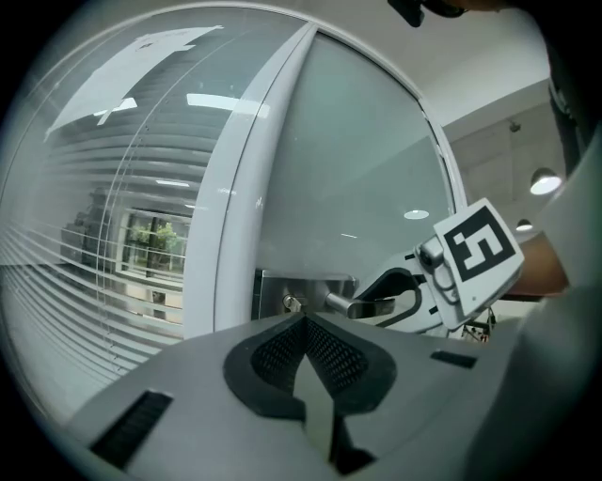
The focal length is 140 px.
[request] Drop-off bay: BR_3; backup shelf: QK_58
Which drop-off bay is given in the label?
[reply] BR_3
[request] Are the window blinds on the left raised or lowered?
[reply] The blinds are lowered.
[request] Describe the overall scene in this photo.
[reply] A fisheye view shows a gripper in front of a frosted glass panel with a metal lock and handle. To the left is a glass panel with window blinds, and to the right is a white device carrying a square black-and-white marker. Ceiling lights are visible in the background.
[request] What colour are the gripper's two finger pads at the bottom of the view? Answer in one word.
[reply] Black
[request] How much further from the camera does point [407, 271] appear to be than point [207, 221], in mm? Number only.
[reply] 39
